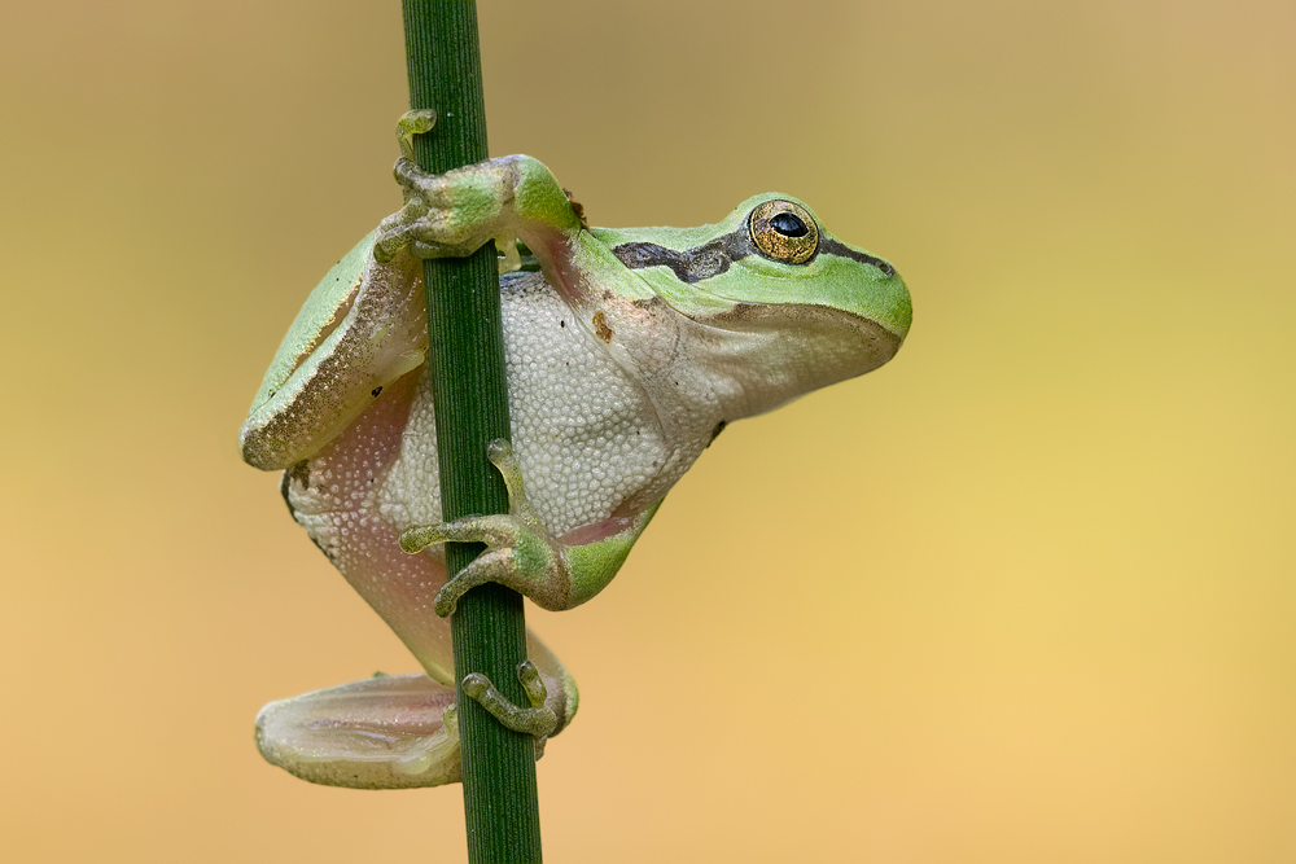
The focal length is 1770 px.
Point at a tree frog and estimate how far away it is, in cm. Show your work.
Pixel: (573, 424)
Opposite edges: (257, 724), (786, 196)
Size in pixels = sqrt((786 - 257)^2 + (724 - 196)^2) = 747 px
True size ≈ 4.7 cm
Distance = focal length * true size / size in pixels = 1770 * 4.7 / 747 = 11.1 cm
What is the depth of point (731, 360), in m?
0.112
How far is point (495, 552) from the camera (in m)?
0.101
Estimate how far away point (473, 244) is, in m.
0.097
